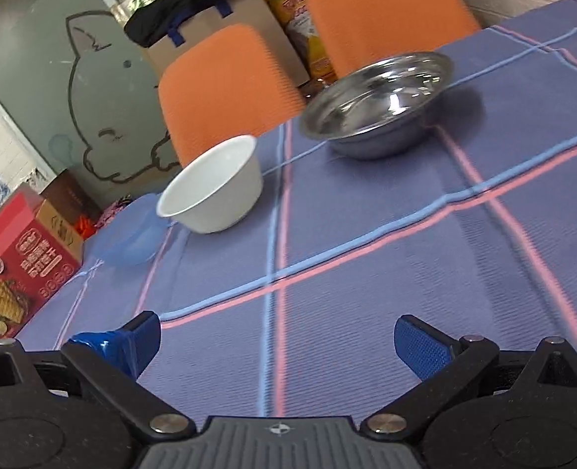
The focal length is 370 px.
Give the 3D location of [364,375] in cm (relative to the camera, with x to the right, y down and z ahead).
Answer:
(3.6, 6.6, 16.4)

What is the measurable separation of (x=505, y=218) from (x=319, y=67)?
1.051 meters

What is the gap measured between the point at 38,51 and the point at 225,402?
5.564 ft

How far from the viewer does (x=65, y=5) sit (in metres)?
1.077

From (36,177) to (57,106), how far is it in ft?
1.514

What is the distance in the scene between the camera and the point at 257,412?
17.9 centimetres

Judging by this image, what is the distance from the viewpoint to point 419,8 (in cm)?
70.0

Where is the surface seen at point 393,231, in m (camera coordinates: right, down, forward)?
(0.065, -0.002, 0.224)

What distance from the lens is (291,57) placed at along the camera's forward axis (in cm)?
104.7

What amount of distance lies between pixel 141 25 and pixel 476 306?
1241 millimetres

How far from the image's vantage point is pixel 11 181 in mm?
1624

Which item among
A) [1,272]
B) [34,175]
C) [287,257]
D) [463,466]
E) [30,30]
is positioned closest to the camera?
[463,466]

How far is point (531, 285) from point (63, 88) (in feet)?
5.681

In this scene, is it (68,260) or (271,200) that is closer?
(271,200)

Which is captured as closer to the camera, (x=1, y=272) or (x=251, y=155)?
(x=251, y=155)

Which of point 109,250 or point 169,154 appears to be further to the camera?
point 169,154

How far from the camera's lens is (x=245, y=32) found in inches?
30.12

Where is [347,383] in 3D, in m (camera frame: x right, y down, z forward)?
(0.028, 0.071, 0.166)

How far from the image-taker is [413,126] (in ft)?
0.820

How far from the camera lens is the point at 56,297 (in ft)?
1.574

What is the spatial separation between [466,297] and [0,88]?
197.9 cm

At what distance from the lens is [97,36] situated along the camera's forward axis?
1181 millimetres

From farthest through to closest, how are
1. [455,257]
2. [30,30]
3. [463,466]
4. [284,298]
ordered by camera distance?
[30,30] > [284,298] > [455,257] > [463,466]
